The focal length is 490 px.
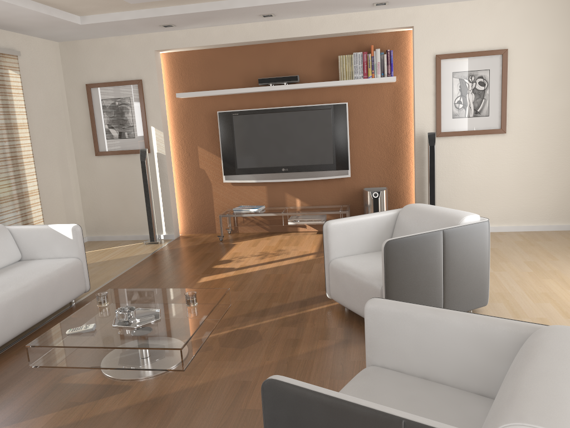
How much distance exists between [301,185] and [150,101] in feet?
6.95

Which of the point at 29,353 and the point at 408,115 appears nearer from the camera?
the point at 29,353

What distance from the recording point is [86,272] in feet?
13.9

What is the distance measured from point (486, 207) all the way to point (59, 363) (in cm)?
464

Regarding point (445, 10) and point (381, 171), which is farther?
point (381, 171)

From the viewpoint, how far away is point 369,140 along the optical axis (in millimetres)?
5912

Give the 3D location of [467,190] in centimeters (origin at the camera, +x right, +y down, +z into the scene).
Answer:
(207, -26, 560)

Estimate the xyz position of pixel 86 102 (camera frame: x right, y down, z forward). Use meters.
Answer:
(-2.48, -1.39, 6.15)

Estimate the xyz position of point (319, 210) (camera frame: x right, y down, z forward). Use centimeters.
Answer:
(40, -4, 574)

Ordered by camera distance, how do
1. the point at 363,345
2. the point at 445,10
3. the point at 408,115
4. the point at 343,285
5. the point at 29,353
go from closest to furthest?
the point at 29,353 < the point at 363,345 < the point at 343,285 < the point at 445,10 < the point at 408,115

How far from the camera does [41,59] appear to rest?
5.73 meters

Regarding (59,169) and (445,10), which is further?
(59,169)

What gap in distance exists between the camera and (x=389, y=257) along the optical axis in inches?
119

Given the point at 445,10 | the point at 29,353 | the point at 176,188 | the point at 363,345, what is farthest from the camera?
the point at 176,188

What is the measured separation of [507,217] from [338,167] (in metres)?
2.01

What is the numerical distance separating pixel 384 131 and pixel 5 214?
4.25 m

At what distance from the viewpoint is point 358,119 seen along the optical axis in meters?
5.88

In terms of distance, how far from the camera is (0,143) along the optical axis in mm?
5028

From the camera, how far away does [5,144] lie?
5.10 metres

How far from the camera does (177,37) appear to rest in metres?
5.80

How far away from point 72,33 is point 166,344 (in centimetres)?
439

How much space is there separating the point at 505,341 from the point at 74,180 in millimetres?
5777

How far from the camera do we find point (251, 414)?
8.01ft
